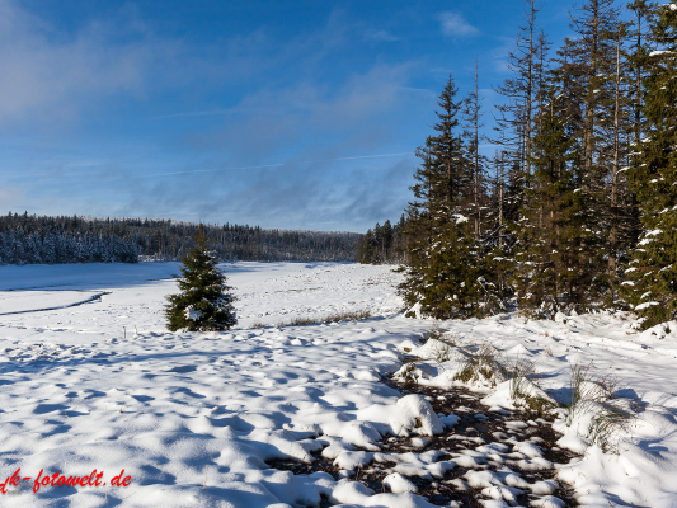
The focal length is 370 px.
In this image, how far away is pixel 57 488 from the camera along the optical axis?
265 cm

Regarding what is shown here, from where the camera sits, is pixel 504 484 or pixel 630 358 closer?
pixel 504 484

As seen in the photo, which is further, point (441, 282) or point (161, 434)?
point (441, 282)

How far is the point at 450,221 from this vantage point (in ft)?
48.3

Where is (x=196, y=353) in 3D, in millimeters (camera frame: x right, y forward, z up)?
(-2817, 7466, -1987)

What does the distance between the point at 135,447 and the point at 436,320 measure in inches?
366

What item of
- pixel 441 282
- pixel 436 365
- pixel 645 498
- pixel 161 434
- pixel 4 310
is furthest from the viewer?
pixel 4 310

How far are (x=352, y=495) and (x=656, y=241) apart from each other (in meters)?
8.72

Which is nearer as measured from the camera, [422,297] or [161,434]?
[161,434]

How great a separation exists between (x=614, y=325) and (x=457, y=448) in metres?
7.88

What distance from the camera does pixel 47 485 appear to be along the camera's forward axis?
2.67 meters

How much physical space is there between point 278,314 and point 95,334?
782cm

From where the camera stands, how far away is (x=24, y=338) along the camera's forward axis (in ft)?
44.6

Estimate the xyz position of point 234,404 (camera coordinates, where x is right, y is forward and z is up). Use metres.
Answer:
(-1.24, 4.49, -1.81)

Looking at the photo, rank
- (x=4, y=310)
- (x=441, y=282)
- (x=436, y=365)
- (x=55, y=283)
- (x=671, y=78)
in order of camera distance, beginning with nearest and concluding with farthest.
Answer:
1. (x=436, y=365)
2. (x=671, y=78)
3. (x=441, y=282)
4. (x=4, y=310)
5. (x=55, y=283)

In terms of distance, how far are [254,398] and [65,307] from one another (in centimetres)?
3150

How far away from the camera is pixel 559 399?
15.1 feet

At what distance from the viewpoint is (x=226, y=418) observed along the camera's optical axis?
3.96 metres

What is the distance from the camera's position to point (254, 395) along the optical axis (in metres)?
4.80

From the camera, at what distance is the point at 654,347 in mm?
6787

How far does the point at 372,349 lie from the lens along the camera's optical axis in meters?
7.37

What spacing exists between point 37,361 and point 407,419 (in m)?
7.34

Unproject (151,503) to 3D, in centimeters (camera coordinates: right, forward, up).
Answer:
(-120, 243, -161)
